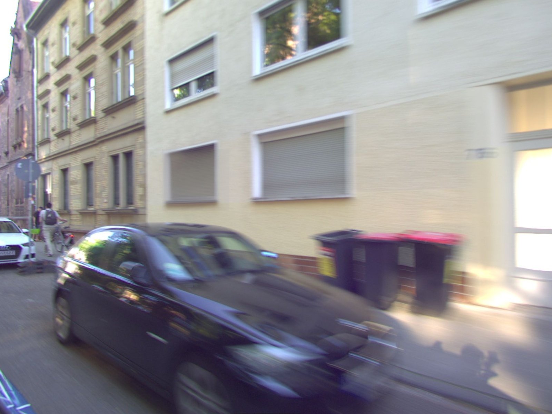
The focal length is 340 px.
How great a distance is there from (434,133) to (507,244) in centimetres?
182

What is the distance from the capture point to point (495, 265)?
4787 millimetres

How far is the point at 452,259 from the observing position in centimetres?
451

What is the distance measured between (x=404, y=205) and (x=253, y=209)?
3360mm

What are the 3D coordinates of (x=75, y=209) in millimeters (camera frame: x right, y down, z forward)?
(-8927, 89, 15073)

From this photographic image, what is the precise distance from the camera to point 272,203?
7405 millimetres

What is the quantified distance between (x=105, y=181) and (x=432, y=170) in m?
11.6

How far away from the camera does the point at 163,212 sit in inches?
399

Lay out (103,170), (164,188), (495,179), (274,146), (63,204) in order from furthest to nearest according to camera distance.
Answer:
(63,204) > (103,170) > (164,188) > (274,146) > (495,179)

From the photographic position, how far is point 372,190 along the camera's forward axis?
19.4 feet

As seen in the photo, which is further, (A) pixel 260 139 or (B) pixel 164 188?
(B) pixel 164 188

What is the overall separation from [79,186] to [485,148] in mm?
15134

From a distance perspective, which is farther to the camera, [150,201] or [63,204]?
[63,204]

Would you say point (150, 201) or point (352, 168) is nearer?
point (352, 168)

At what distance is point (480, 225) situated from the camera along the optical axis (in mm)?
4925

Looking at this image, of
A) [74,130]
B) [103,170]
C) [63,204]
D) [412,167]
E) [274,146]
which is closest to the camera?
[412,167]

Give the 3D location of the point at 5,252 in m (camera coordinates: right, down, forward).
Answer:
(-7.37, 1.20, 9.22)

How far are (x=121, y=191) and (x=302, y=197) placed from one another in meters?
7.85

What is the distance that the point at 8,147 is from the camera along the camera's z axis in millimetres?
23310

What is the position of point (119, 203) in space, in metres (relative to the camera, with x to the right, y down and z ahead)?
(-5.54, -0.12, 12.07)

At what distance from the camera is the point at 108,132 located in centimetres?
1260

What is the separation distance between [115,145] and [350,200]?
9.59 m

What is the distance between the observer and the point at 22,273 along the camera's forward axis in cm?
858
